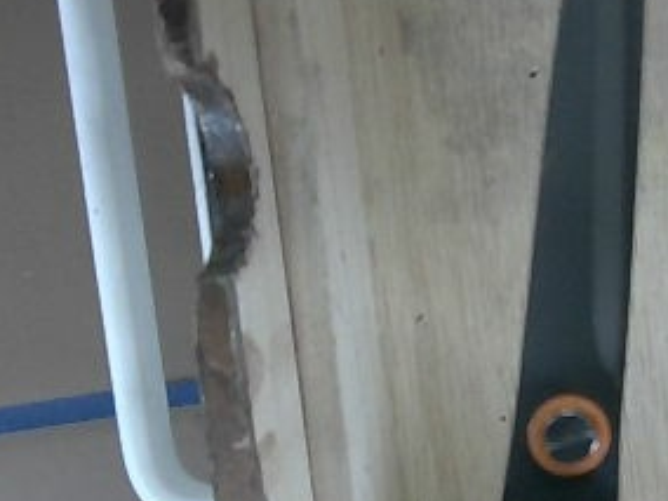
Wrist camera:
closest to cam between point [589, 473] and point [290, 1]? point [589, 473]
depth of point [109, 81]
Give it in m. 0.262 meters
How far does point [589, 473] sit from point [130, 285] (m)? 0.148 meters
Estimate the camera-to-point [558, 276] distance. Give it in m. 0.140 meters
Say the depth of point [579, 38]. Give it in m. 0.140 meters
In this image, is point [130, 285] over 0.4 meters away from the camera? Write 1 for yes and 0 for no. 0
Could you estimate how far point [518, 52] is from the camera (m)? 0.264 meters
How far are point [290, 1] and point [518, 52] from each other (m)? 0.058 meters
